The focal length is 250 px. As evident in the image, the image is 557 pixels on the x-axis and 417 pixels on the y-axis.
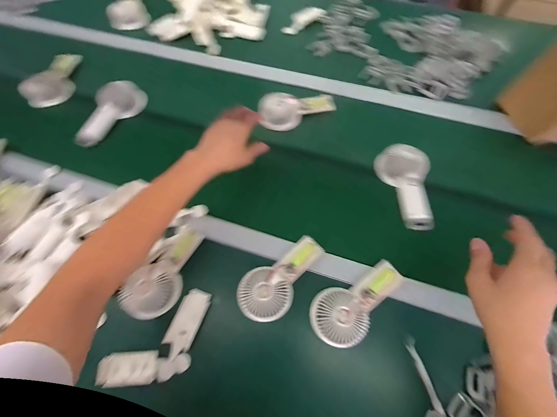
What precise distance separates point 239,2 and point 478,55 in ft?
2.261

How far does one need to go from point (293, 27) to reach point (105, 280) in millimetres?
792

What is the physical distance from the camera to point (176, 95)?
0.838 meters

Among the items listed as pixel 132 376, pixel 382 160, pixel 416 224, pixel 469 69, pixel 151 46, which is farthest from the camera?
pixel 151 46

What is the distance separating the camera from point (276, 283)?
411 millimetres

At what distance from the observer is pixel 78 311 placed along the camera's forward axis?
29.9cm

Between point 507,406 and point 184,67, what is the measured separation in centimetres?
100.7

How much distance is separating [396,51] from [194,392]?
0.957 meters

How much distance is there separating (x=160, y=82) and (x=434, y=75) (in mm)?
779

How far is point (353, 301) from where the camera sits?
395 millimetres

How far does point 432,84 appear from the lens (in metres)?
0.611

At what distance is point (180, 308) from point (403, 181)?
47.8cm

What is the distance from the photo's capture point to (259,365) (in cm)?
54.7

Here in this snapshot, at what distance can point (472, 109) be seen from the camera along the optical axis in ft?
2.016

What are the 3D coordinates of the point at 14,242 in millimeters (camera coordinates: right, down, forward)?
(-497, 63, 471)

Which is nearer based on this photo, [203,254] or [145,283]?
[145,283]

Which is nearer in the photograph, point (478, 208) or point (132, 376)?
point (132, 376)

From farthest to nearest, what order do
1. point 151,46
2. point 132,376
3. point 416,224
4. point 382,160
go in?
point 151,46, point 382,160, point 416,224, point 132,376

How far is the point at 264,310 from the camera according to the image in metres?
0.400

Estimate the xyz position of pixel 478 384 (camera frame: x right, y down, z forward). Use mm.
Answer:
(297, 262, 373)

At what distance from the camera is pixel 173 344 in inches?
16.25

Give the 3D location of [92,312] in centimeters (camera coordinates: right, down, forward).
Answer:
(-23.1, 12.9, 31.1)

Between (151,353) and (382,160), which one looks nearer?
(151,353)
